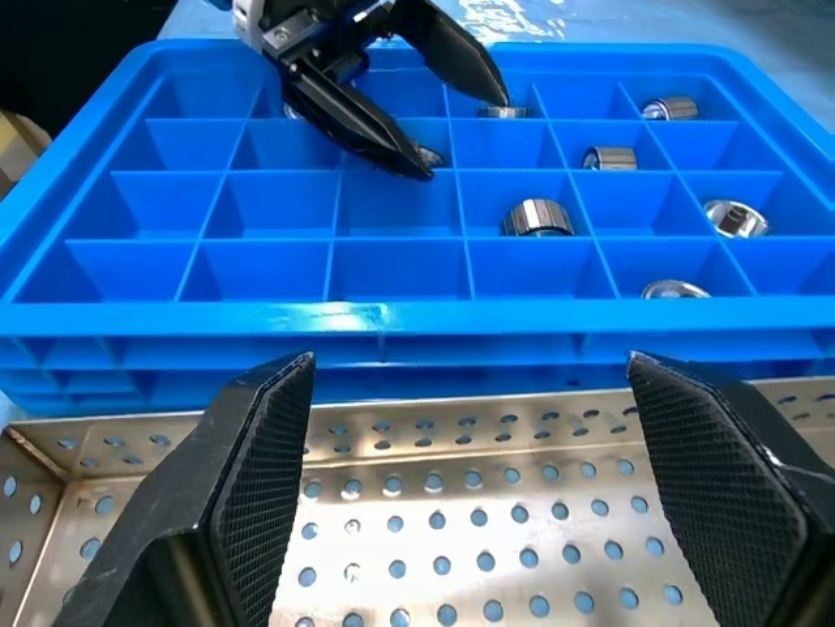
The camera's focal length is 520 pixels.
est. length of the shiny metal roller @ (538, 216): 2.8cm
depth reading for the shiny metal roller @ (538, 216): 23.0cm
